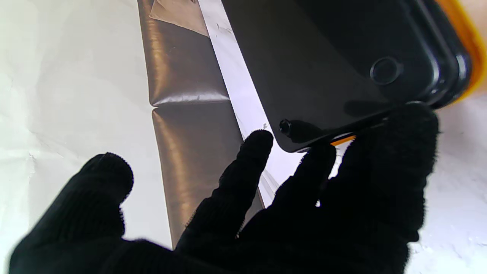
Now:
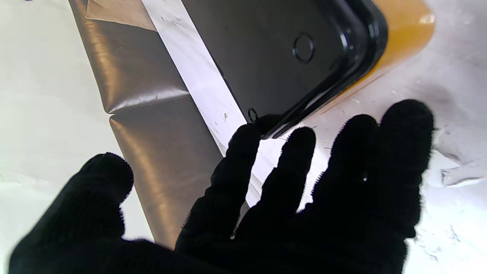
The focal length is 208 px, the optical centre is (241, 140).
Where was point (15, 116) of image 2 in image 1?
[72, 94]
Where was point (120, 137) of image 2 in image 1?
[158, 130]
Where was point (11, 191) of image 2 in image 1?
[53, 162]
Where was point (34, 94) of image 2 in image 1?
[92, 77]
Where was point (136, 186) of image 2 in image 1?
[164, 181]
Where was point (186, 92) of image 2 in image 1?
[227, 98]
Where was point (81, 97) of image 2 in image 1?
[131, 87]
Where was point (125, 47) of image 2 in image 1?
[178, 47]
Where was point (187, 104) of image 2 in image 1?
[225, 109]
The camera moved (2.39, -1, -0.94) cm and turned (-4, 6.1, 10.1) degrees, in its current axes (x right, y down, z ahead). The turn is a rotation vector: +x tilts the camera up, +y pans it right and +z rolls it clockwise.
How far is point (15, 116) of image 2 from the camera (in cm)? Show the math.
Same point in image 1: (72, 94)
Lens distortion: small
Corrected for the turn = (72, 94) rotated by (4, -6.1, -10.1) degrees = (21, 109)
Parallax in y = 109 - 116 = -7 px, too small to triangulate
Depth by eye ≈ 35.7 cm
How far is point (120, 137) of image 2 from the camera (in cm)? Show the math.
Same point in image 1: (158, 130)
Lens distortion: small
Corrected for the turn = (158, 130) rotated by (4, -6.1, -10.1) degrees = (129, 132)
Parallax in x = 129 - 120 = 9 px, too small to triangulate
Depth by eye ≈ 40.7 cm
